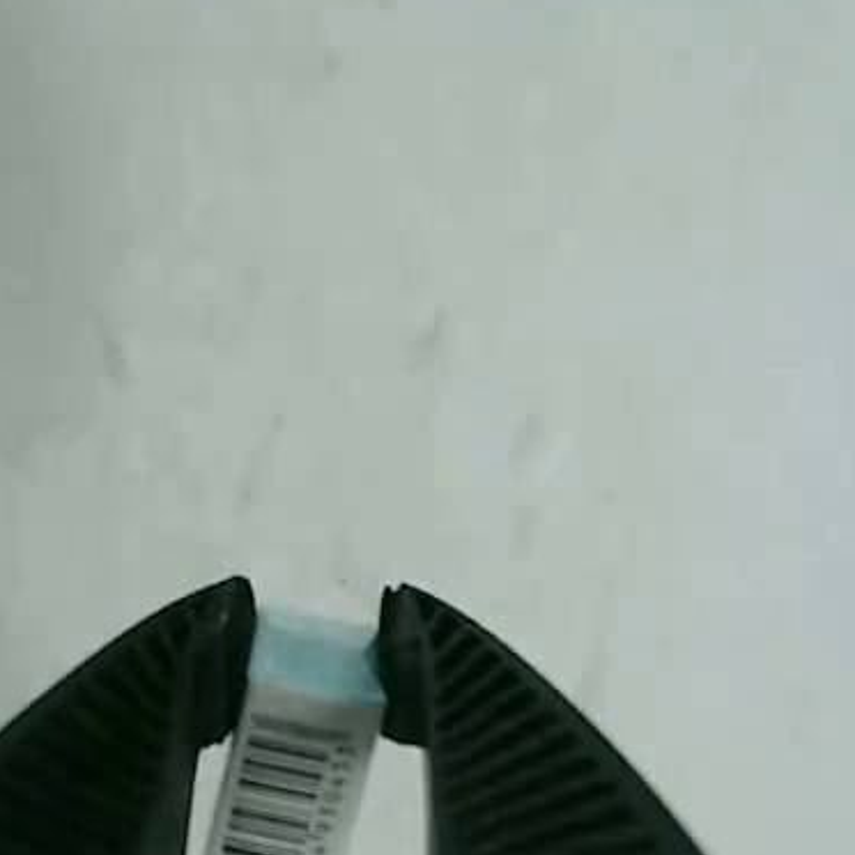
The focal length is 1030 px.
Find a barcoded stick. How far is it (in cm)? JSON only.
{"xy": [283, 782], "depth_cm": 12.9}
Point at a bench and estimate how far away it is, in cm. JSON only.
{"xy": [555, 201], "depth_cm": 24.6}
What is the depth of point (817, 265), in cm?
25.3
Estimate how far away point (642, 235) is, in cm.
24.9
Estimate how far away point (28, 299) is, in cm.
24.4
